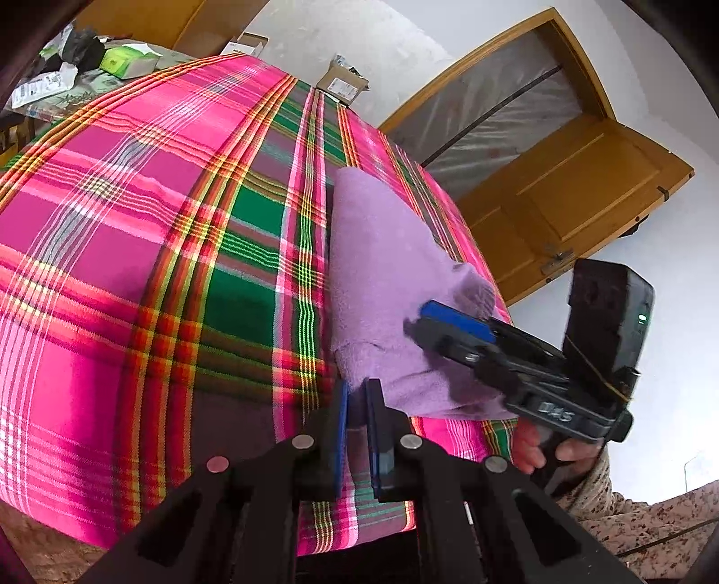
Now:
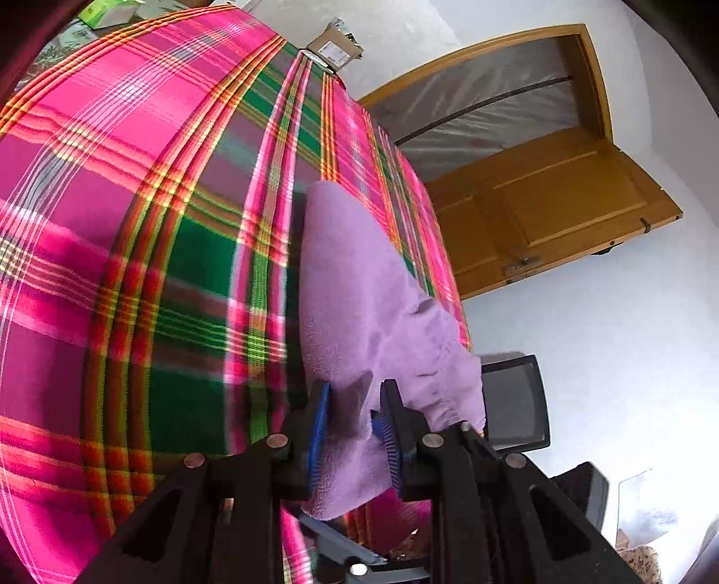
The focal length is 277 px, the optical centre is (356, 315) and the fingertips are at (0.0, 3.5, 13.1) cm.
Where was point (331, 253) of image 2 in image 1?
[358, 214]
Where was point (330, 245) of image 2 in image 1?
[356, 209]
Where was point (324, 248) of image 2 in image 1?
[352, 211]
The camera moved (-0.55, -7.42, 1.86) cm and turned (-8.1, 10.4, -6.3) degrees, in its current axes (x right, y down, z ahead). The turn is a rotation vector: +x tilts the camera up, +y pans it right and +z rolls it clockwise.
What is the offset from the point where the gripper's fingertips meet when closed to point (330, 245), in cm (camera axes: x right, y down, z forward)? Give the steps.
Same point in image 1: (356, 209)
Lens distortion: too large to triangulate
Depth: about 18.3 cm
Right of the camera: about -1.8 cm
Down from the camera: about -4.8 cm
From the fingertips = (right, down, depth) - fingertips = (-1.8, -4.8, 18.3) - (0.0, 3.5, 13.1) = (-1.8, -8.3, 5.2) cm
Would closing now pinch that exact spot? no
